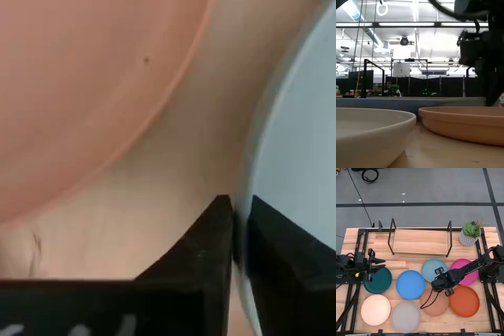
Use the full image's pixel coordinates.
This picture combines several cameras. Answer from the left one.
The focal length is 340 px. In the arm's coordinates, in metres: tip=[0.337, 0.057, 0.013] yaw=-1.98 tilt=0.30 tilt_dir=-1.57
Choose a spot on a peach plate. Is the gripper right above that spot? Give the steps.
Peach plate: at (12, 94)
Going straight down, the gripper lands at: (220, 184)
Offset right in the picture ≈ -0.067 m
Offset up in the picture ≈ 0.035 m
Picture right, in the arm's axes = (cos(yaw), sin(yaw)) = (cos(-1.98), sin(-1.98)) = (-0.398, -0.917)
Picture up, in the arm's axes = (-sin(yaw), cos(yaw)) = (0.917, -0.398)
Move = offset right × picture right + offset up × picture up = -0.067 × (-0.398, -0.917) + 0.035 × (0.917, -0.398) = (0.059, 0.048) m
Goal = tip + move = (0.337, 0.057) + (0.059, 0.048) = (0.396, 0.105) m
Distance to move = √(0.059² + 0.048²) = 0.076 m
Lined up (within 0.02 m)? 0.076 ≥ 0.02, so no
